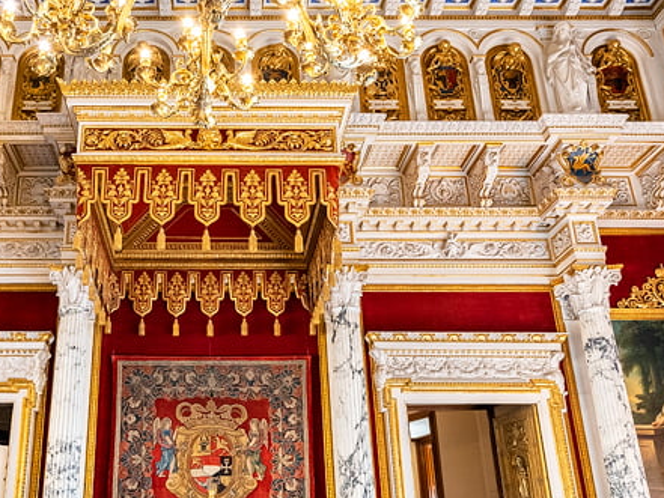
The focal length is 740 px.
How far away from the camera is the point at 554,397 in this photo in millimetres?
7387

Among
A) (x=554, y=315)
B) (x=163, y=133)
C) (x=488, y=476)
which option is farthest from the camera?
(x=488, y=476)

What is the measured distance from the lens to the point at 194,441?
261 inches

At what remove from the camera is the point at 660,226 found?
27.0ft

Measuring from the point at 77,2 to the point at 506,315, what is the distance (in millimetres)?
5268

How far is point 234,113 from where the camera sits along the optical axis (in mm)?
5422

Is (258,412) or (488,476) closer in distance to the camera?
(258,412)

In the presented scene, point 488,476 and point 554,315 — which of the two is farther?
point 488,476

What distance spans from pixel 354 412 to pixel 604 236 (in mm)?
3346

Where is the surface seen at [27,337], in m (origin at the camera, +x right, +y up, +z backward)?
(-2.89, -0.84, -6.60)

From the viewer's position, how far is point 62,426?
19.9ft

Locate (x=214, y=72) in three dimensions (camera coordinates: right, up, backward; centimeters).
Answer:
(-65, 96, -402)

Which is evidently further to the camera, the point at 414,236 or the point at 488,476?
the point at 488,476

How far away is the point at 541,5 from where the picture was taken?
8.38 meters

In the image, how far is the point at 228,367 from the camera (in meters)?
6.93

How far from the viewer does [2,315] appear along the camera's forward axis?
6.76 metres

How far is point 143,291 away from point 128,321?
16.4 inches

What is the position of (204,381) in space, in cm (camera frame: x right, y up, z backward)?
(-123, -126, -685)

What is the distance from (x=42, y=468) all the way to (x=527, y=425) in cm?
463

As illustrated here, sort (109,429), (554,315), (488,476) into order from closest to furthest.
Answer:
(109,429)
(554,315)
(488,476)

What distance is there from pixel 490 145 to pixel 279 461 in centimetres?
362

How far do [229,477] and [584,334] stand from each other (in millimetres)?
3512

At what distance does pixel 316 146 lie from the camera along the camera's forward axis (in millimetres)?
5570
